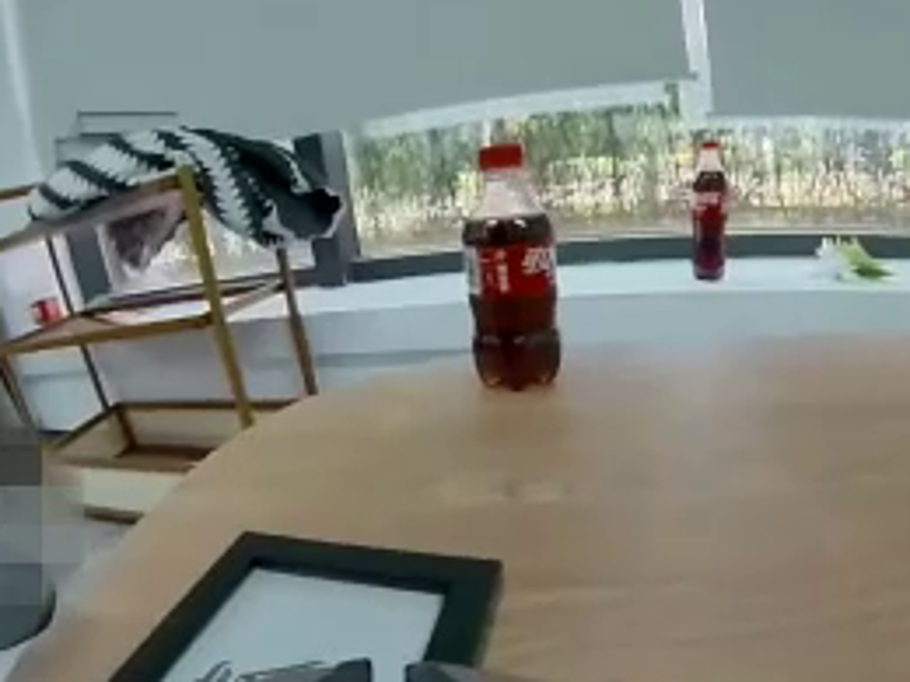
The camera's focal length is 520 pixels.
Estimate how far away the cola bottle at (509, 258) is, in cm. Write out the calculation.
Actual size ~ 15.9 cm
Edges: (505, 144), (514, 385)
Apparent size = sqrt((514 - 505)**2 + (385 - 144)**2) = 241 px
Depth = focal length * actual size / apparent size = 520 * 15.9 / 241 = 34.3 cm
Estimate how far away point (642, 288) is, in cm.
87.1
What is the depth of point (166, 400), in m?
1.358
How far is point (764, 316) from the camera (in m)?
0.782
